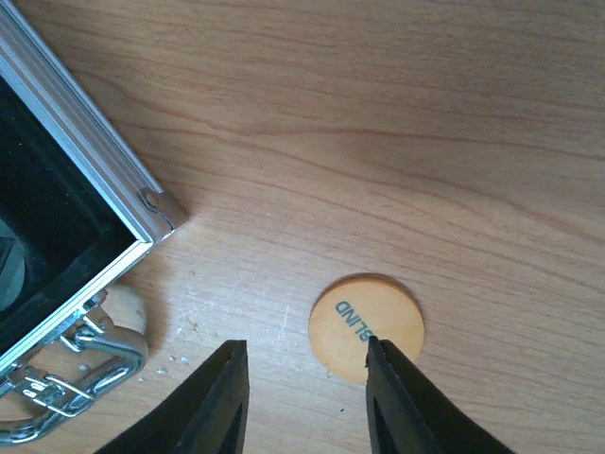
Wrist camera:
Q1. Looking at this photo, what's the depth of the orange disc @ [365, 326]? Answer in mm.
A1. about 158 millimeters

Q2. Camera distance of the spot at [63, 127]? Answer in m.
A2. about 0.122 meters

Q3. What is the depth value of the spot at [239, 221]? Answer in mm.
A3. about 154 millimeters

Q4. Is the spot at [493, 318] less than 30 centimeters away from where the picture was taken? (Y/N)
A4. Y

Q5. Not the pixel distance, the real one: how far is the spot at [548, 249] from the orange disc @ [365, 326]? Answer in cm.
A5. about 7.8 centimeters

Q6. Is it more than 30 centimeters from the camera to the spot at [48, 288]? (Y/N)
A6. N

